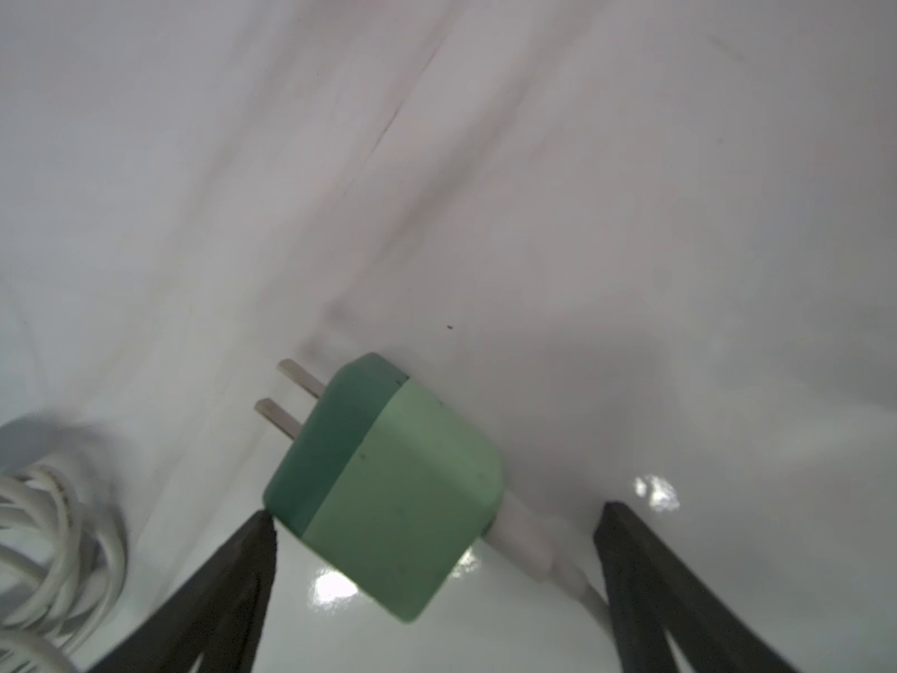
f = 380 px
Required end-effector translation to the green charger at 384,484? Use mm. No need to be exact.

left: 9 mm, then up: 23 mm, then back: 5 mm

